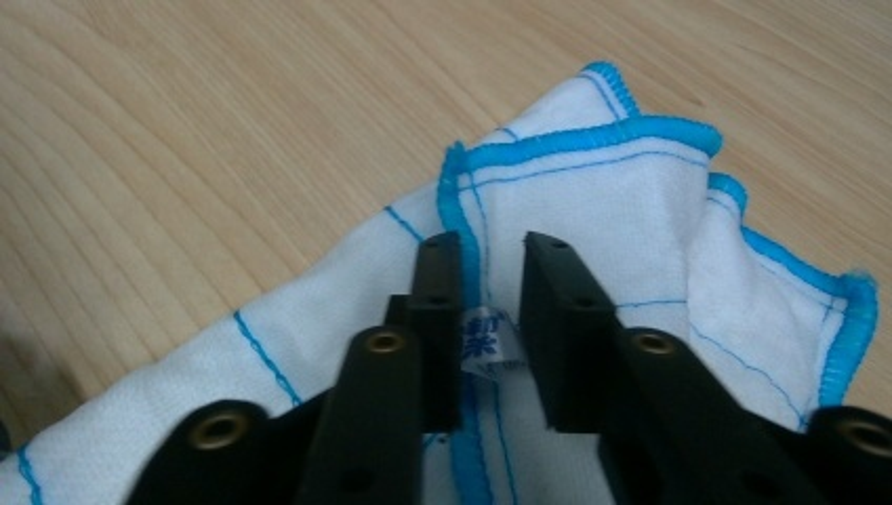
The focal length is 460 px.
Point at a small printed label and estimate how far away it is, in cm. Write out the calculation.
Pixel: (491, 350)
Edges: (492, 308), (492, 379)
Size in the image = 379 - 308 = 71 px
Real size ≈ 1.5 cm
Depth = focal length · real size / size in the image = 460 · 1.5 / 71 = 9.7 cm
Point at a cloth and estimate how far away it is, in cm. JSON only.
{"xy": [590, 173], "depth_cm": 11.7}
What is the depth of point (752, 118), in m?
0.17
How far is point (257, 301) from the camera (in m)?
0.10
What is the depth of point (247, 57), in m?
0.16
